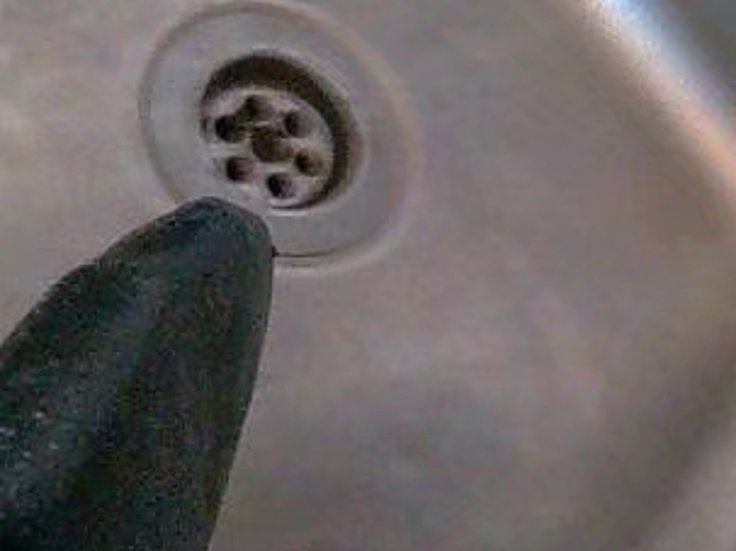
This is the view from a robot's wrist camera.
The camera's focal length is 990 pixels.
Which is the closer of the two, pixel x=3, y=428 or pixel x=688, y=64?
pixel x=3, y=428
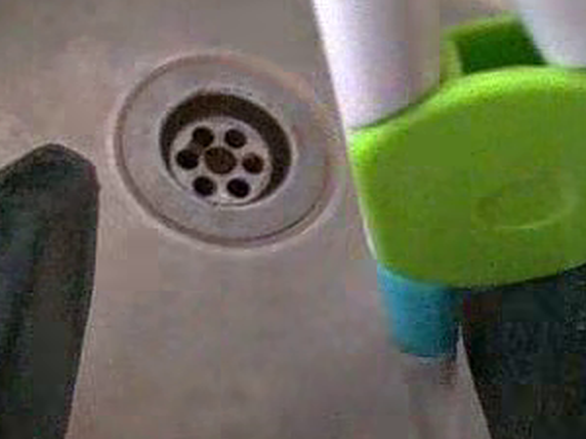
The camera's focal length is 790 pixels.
Which is the closer of the two, pixel x=389, y=246 or pixel x=309, y=426?
pixel x=389, y=246
